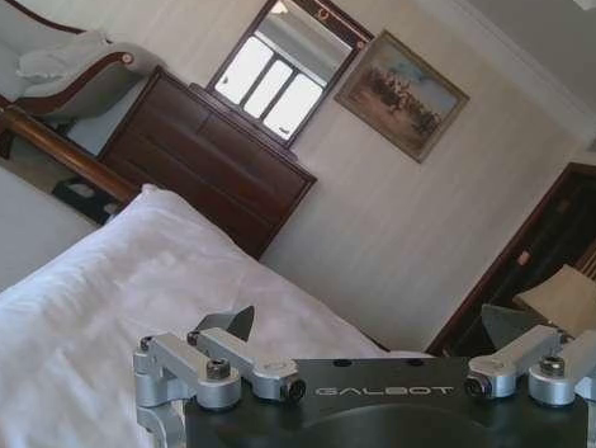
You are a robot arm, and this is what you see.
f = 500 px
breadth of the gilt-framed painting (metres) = 0.78
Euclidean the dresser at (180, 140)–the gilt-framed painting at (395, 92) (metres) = 1.50
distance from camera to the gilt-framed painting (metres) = 3.52
